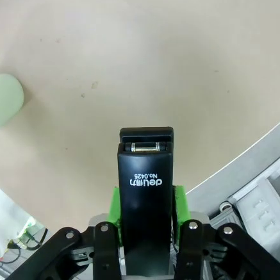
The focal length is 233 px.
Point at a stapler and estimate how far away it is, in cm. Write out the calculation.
Location: (145, 184)
Opposite edges: (119, 201), (171, 201)
Apparent size = 171 - 119 = 52 px
Physical size ~ 2.9 cm
Depth = focal length * physical size / apparent size = 233 * 2.9 / 52 = 13.0 cm
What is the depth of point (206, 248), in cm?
10.5
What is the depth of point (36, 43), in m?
0.285
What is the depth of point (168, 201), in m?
0.122
